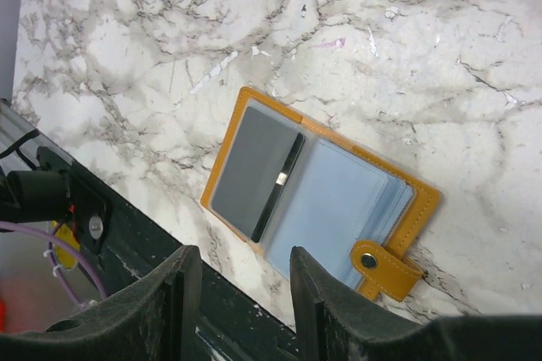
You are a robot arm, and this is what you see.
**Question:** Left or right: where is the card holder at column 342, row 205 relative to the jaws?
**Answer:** Pretty sure it's right.

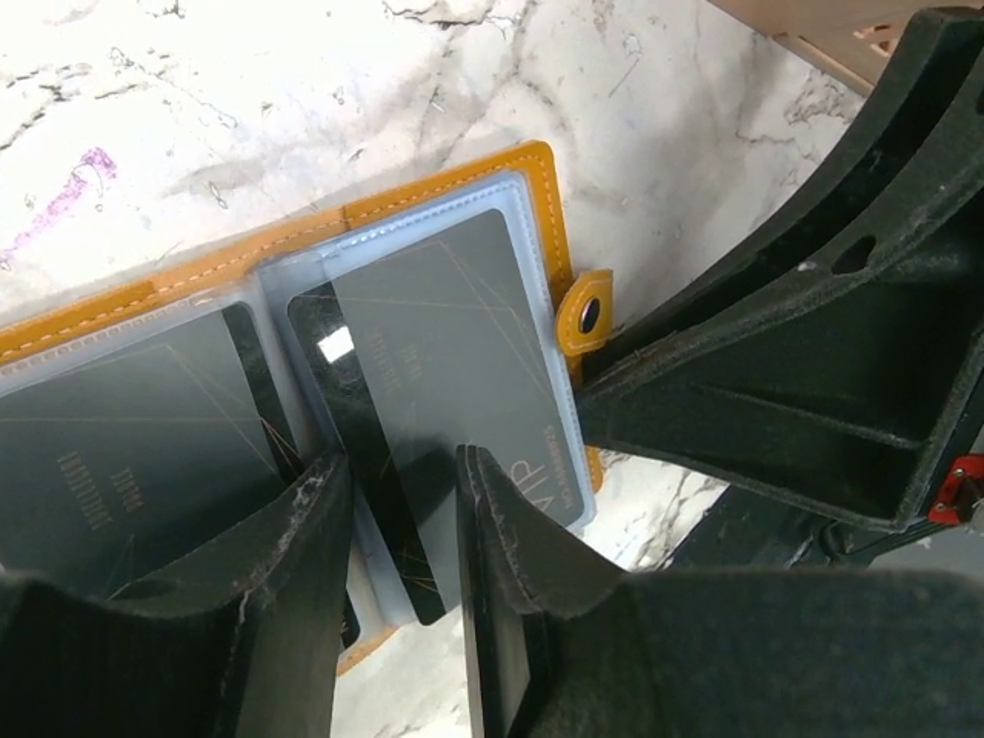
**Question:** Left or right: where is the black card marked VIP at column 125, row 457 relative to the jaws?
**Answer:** Pretty sure it's left.

